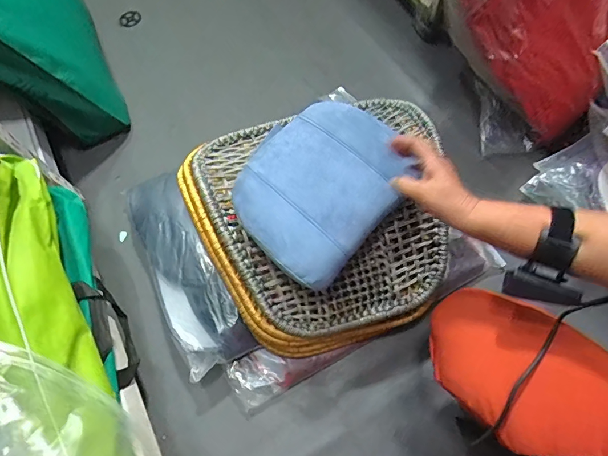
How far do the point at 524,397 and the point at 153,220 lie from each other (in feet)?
2.253

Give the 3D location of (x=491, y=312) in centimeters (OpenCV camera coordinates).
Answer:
(23.5, 10.5, 49.9)

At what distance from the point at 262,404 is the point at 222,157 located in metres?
0.455

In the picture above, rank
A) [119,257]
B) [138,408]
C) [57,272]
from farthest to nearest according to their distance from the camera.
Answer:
[119,257] → [138,408] → [57,272]

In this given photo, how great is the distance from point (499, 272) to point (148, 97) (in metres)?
0.972

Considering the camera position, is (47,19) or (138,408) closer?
(138,408)

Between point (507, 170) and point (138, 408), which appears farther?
point (507, 170)

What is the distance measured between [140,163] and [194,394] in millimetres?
551

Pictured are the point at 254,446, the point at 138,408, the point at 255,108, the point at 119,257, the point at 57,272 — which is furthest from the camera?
the point at 255,108

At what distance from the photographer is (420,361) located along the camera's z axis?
0.752 m

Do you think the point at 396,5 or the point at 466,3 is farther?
the point at 396,5

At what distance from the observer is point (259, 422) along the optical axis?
70.9 centimetres

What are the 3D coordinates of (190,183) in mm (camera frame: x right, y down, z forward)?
(-192, -76, 677)

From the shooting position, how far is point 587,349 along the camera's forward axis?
0.463 m

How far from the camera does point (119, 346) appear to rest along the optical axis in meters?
0.686

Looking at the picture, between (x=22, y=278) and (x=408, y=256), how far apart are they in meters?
0.561

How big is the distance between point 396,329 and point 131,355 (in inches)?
18.47

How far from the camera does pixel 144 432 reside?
24.14 inches

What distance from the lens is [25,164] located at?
66.3 cm

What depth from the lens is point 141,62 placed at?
1.174 meters

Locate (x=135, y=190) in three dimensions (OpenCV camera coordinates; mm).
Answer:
(-361, -81, 855)

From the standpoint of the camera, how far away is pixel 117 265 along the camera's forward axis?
861 mm

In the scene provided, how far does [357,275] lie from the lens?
65.2 centimetres
